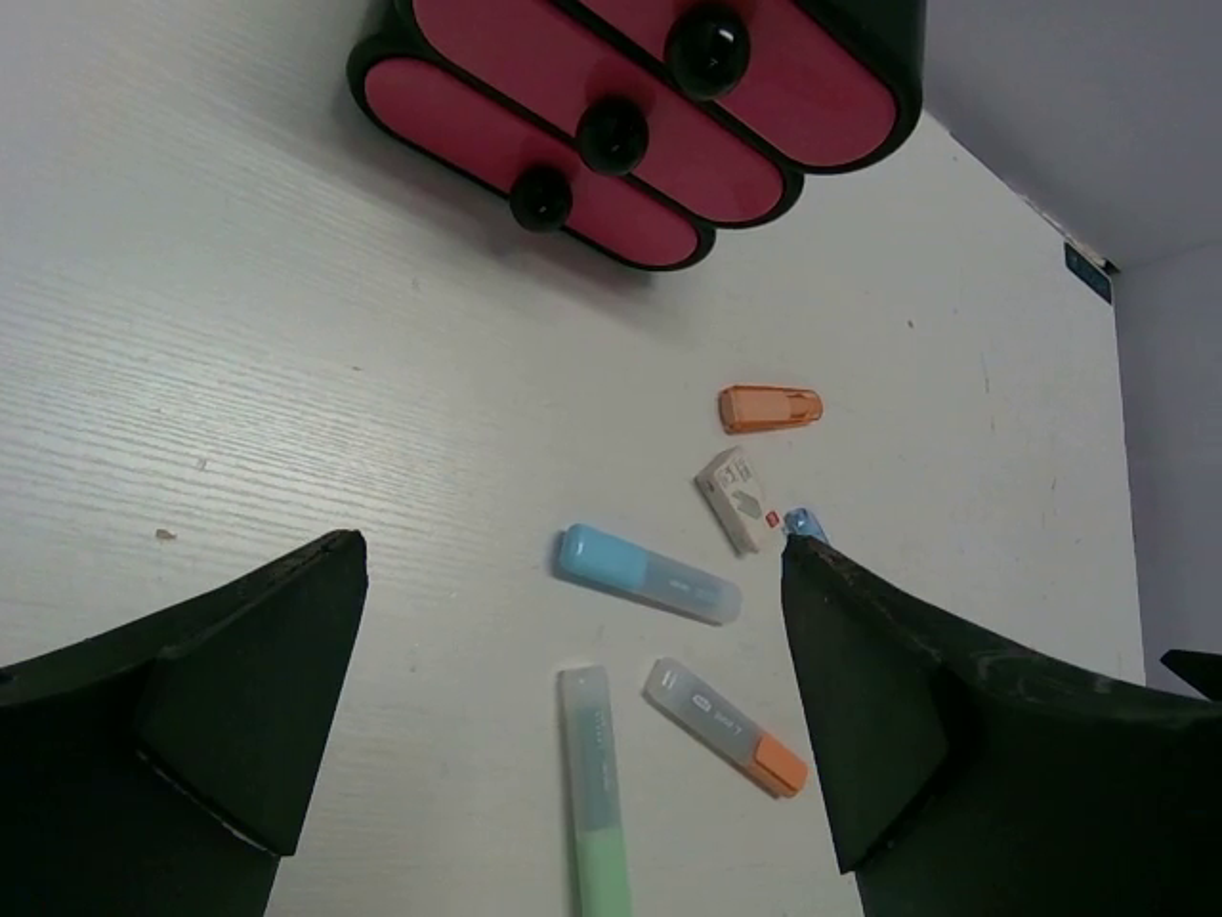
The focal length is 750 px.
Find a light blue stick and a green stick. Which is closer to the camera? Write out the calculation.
Light blue stick: pixel (646, 575), depth ~ 38.0 cm
Green stick: pixel (594, 799), depth ~ 34.4 cm
Compare the depths: 34.4 < 38.0
Closer: green stick
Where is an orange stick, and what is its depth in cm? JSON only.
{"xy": [768, 405], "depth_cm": 45.9}
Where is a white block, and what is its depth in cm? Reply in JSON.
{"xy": [736, 501], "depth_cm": 42.6}
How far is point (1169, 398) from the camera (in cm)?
81.2
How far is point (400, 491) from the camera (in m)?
0.331
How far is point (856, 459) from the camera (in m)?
0.520
